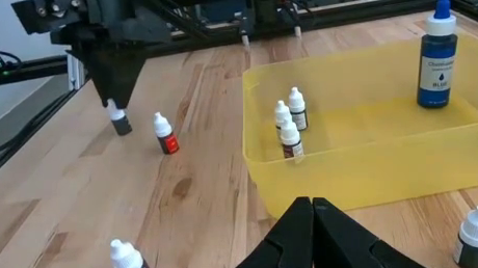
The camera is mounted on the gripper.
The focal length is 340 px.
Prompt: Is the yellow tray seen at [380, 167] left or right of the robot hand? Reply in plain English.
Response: In the photo, the yellow tray seen at [380, 167] is found to the right of the gripper.

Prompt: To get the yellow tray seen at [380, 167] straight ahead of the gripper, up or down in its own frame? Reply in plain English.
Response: In the end effector's frame, the vertical direction toward the yellow tray seen at [380, 167] is down.

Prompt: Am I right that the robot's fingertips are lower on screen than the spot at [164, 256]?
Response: No.

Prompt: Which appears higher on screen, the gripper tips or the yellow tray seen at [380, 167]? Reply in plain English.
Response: The yellow tray seen at [380, 167] is higher in the shot.

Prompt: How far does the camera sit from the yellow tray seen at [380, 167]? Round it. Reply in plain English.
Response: The yellow tray seen at [380, 167] has a depth from the camera of 0.25 metres.

